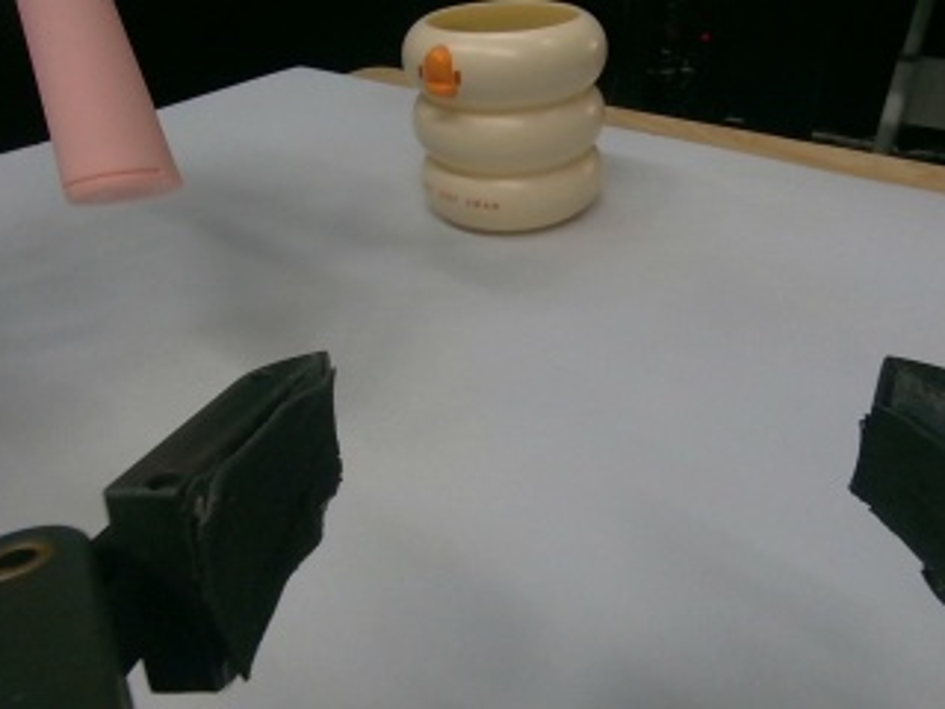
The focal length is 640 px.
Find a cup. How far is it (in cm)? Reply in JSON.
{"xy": [506, 57], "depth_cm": 28.6}
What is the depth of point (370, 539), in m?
0.20
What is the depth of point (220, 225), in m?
0.37
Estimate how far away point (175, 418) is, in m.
0.24
